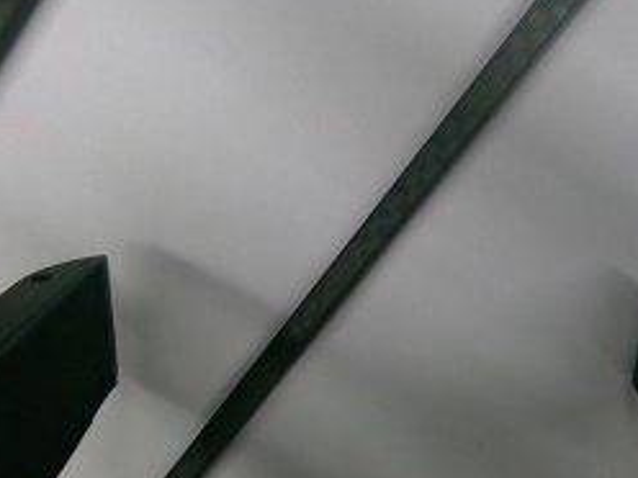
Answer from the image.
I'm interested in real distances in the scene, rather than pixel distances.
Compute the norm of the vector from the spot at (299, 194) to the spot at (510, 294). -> About 4 centimetres apart.
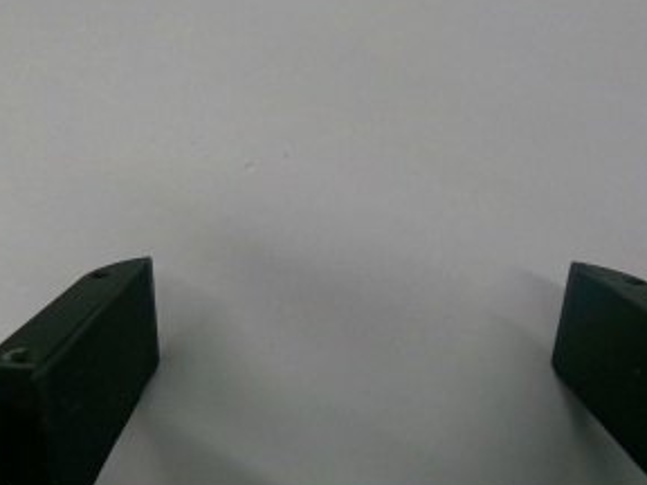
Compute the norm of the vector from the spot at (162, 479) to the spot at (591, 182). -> About 12 centimetres apart.
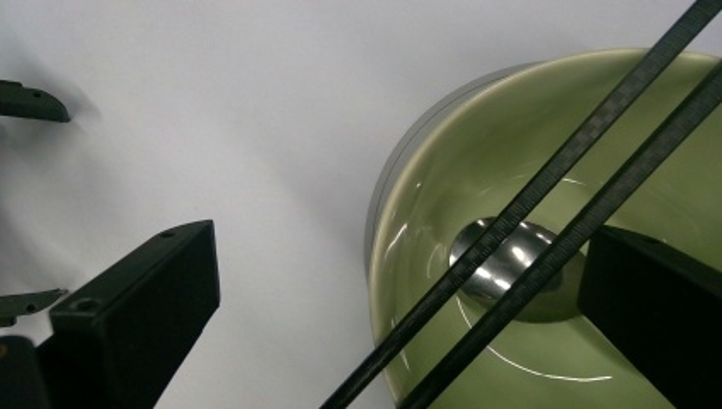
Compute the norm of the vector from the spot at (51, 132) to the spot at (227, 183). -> About 11 centimetres apart.
